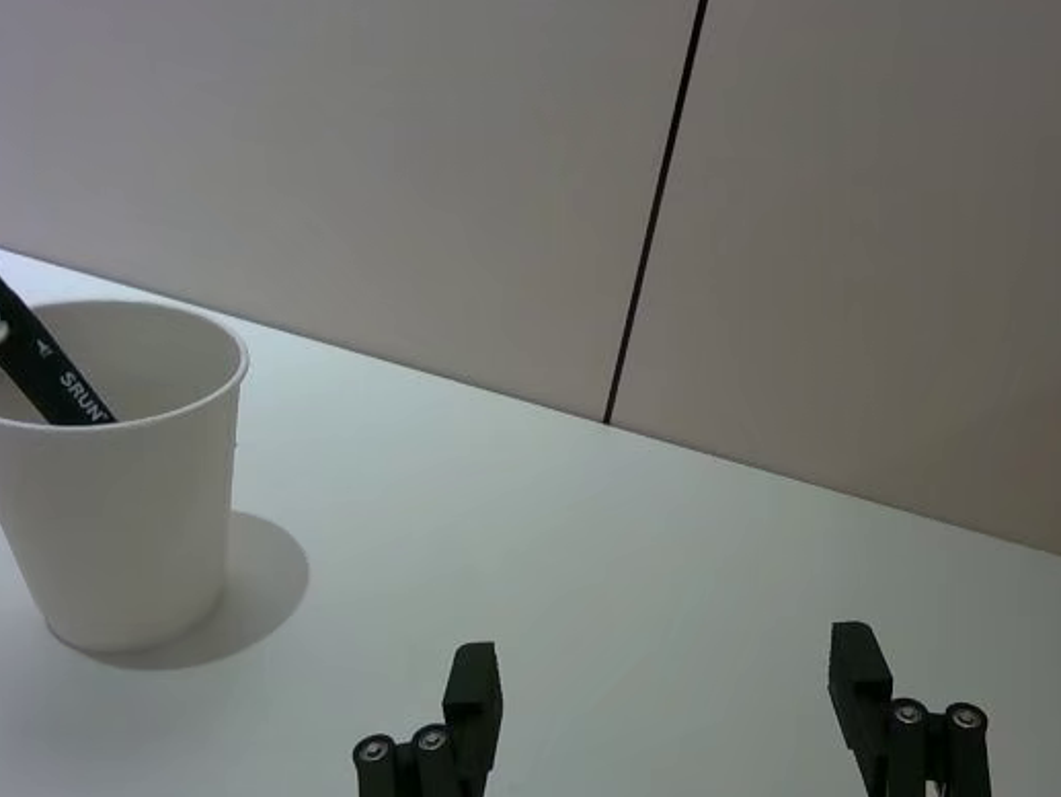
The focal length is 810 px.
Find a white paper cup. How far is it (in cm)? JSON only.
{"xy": [113, 512], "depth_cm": 26.0}
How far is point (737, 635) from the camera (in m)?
0.394
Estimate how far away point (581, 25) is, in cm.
40.0
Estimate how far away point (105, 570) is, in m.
0.275
